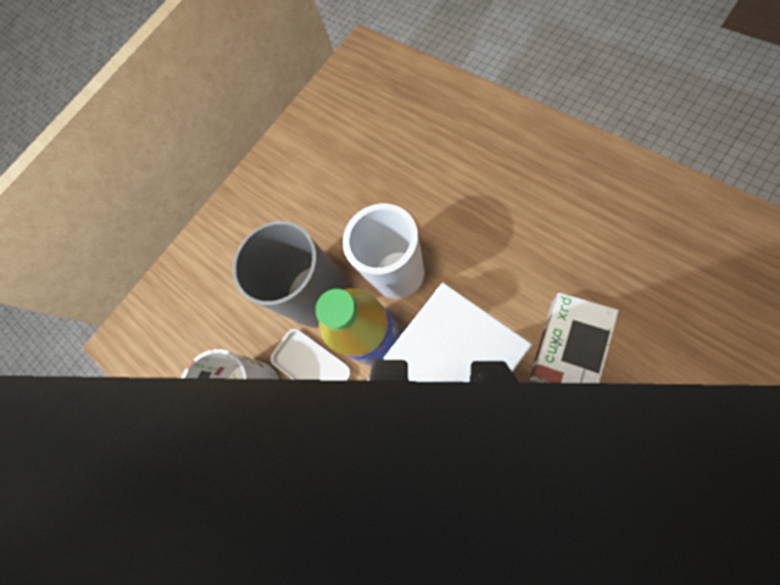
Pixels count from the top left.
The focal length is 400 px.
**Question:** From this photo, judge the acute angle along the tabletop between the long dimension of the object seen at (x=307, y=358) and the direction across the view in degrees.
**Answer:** 35 deg.

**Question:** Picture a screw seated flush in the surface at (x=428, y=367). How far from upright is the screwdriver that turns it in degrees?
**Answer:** 0 deg.

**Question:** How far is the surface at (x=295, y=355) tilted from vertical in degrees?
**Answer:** 90 deg.

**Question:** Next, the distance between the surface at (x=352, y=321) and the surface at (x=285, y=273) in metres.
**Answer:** 0.180m.

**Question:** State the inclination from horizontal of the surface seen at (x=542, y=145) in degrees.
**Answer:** 0 deg.

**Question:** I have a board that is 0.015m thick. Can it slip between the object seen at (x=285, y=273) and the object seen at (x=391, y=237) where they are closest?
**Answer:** Yes.

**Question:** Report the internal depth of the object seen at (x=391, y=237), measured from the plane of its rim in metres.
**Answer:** 0.097m.

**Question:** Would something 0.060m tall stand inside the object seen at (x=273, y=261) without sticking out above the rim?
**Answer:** Yes.

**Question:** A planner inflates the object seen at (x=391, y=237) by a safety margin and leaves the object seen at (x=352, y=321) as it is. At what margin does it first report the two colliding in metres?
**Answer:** 0.016m.

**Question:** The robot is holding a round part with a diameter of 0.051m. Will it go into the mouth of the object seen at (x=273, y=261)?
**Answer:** Yes.

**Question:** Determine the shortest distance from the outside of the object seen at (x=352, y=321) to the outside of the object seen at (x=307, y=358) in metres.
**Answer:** 0.013m.

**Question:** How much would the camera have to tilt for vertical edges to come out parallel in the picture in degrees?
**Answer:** 70 deg.

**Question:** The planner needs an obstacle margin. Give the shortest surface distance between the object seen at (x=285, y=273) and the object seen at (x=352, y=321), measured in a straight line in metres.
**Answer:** 0.021m.

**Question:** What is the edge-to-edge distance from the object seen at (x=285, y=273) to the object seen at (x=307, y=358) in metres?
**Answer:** 0.008m.

